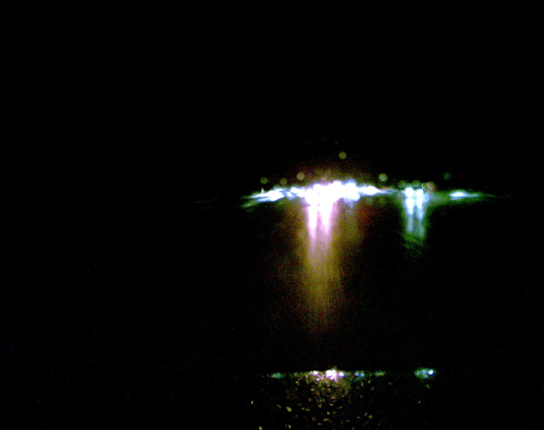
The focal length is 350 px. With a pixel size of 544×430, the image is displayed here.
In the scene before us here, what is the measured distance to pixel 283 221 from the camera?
18.3m

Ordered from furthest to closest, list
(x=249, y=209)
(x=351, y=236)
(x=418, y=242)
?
(x=249, y=209) > (x=351, y=236) > (x=418, y=242)

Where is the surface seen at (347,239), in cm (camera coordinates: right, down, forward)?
(235, 79, 1093)

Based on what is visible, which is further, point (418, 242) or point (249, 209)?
point (249, 209)

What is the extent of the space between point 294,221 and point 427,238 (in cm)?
827

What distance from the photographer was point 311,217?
761 inches

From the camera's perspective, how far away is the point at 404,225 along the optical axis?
13.8 metres

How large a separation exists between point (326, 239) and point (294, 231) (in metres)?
2.67

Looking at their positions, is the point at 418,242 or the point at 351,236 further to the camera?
the point at 351,236

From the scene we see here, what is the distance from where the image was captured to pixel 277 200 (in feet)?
130

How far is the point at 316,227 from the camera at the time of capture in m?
14.9

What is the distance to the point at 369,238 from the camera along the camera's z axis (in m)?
11.0

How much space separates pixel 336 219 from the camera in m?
17.9

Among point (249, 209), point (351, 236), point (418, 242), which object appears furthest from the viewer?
point (249, 209)

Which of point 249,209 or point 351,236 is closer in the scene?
point 351,236

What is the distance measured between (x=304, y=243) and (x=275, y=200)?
29022 mm

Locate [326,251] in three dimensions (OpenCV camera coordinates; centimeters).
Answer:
(144, 96, 931)

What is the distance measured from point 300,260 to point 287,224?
8.21m

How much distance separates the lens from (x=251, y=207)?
3193 centimetres

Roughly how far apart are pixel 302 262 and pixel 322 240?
9.63 feet

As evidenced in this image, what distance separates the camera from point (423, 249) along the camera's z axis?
8676mm

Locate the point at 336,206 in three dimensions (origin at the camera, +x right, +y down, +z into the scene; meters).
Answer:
(5.43, -0.72, 29.26)

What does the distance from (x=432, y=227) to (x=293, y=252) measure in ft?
21.2
